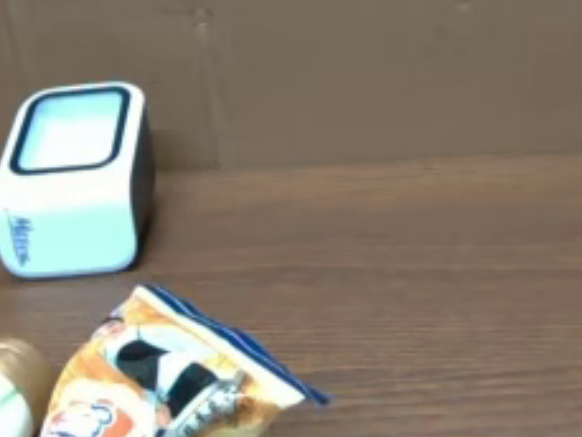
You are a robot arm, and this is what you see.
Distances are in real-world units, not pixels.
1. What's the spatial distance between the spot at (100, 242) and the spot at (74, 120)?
~3.7 in
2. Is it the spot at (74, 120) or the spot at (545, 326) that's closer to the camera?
The spot at (545, 326)
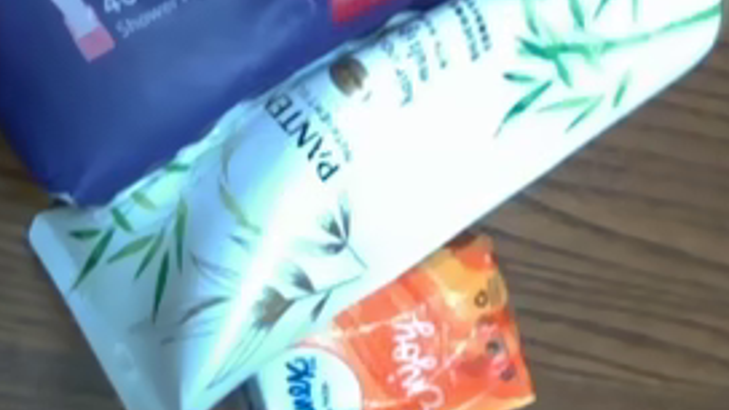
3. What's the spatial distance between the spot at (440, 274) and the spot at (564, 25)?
~2.8 in
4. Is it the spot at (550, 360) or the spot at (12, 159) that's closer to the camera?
The spot at (12, 159)
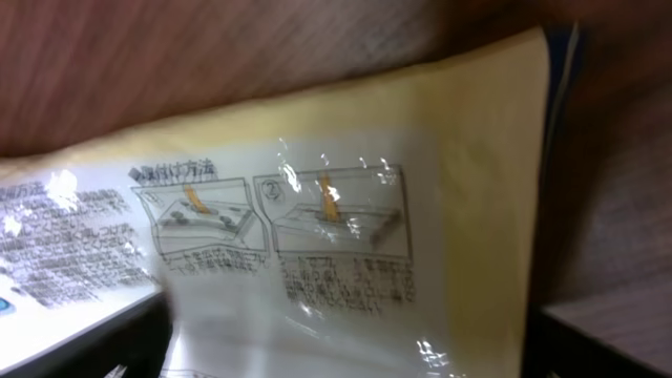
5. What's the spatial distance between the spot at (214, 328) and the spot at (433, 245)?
~3.2 in
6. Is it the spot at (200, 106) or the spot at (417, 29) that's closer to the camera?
The spot at (417, 29)
